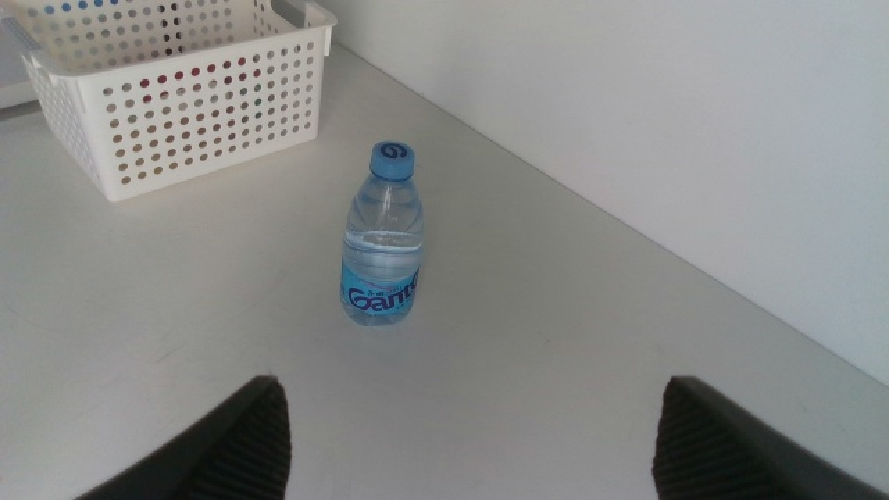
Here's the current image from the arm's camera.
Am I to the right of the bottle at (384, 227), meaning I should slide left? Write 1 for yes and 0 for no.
1

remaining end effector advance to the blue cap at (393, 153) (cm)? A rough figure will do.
Around 35 centimetres forward.

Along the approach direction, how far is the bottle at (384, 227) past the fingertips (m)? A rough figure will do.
0.34 metres.

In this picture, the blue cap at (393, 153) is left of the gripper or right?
Looks like left.

